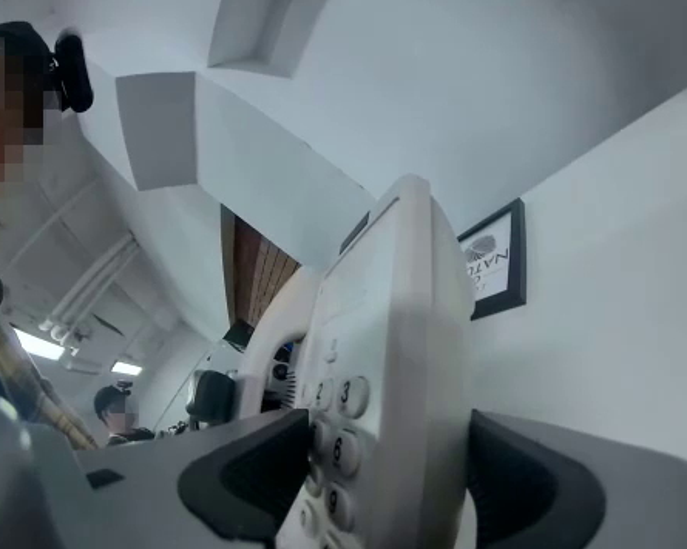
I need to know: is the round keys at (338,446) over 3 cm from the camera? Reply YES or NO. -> YES
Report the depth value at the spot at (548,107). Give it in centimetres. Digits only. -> 21.3
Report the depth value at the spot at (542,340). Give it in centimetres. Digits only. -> 14.6
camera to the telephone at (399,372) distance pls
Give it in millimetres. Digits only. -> 62
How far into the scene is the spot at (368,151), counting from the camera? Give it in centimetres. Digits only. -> 41.0
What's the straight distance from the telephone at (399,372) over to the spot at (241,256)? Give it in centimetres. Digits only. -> 150.8
